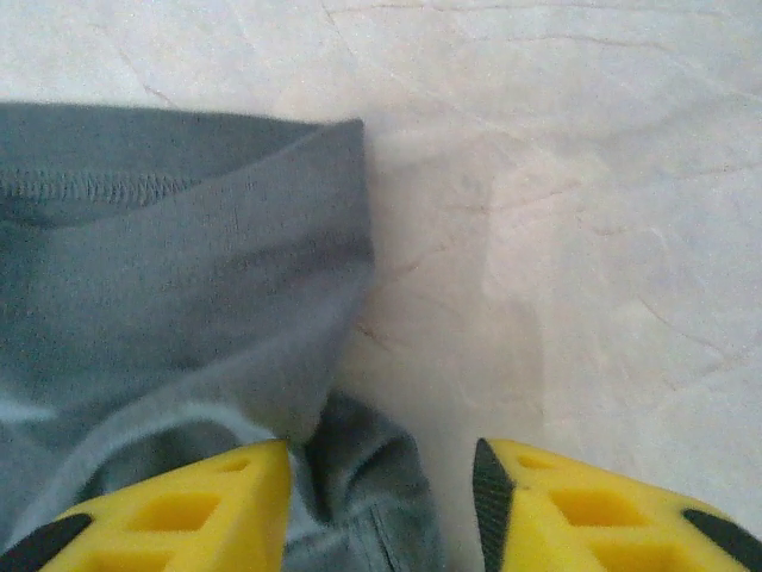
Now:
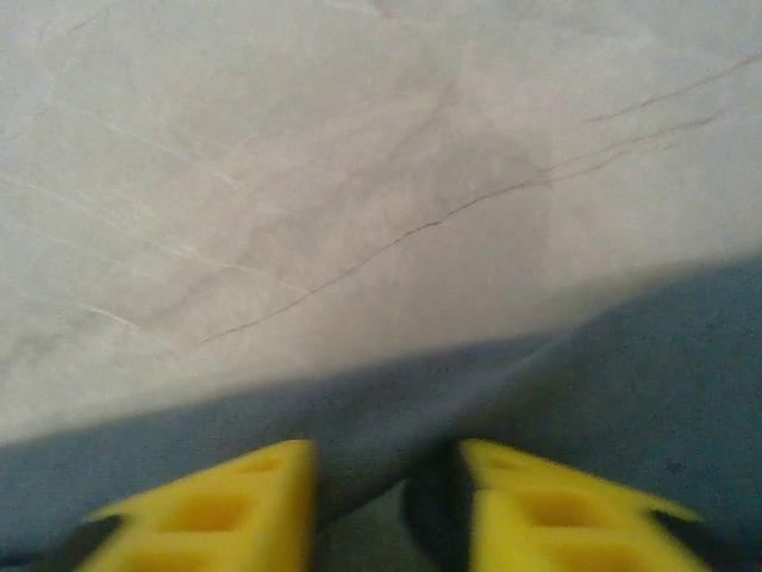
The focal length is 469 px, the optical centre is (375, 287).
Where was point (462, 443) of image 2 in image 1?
on the gripper
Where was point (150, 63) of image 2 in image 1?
out of view
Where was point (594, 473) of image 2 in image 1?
on the gripper
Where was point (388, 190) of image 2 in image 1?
out of view
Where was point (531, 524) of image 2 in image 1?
on the gripper
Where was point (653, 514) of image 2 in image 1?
on the gripper
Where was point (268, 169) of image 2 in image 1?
out of view
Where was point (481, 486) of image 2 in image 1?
on the gripper
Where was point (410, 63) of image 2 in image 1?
out of view
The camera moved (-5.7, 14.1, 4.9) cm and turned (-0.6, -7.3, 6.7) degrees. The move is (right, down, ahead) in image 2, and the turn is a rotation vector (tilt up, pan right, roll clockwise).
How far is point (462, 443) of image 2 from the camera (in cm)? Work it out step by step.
Match in image 1: it moves with the camera, so can't triangulate
Depth by eye ≈ 8.7 cm
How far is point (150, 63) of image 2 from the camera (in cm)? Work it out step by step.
Match in image 1: out of view, so can't triangulate
Depth by eye ≈ 10.0 cm
